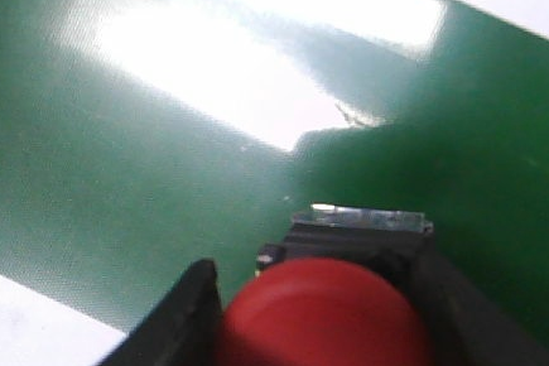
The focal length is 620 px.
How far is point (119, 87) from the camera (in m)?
0.219
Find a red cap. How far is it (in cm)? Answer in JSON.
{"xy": [327, 359], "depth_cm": 9.3}
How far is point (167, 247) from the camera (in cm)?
21.6
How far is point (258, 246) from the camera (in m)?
0.214
